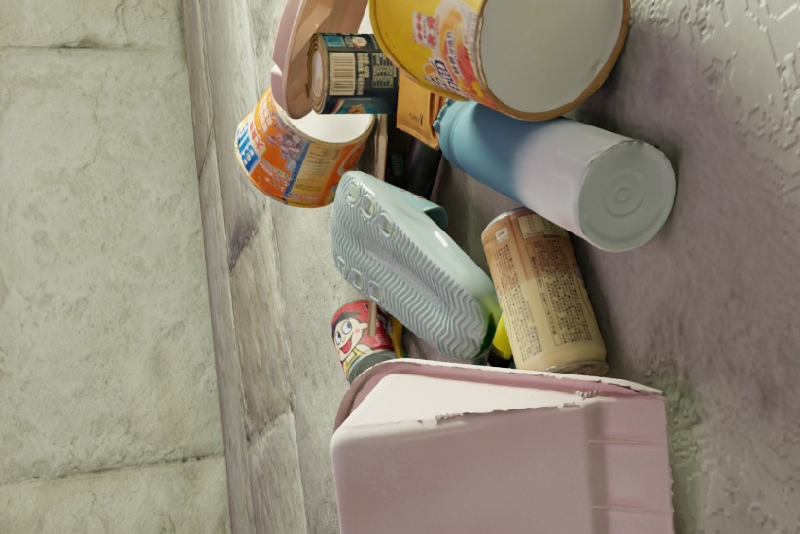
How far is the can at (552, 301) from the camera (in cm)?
59.3
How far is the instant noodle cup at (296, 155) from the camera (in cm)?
102.9
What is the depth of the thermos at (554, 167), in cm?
58.2
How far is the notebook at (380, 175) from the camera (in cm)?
94.1
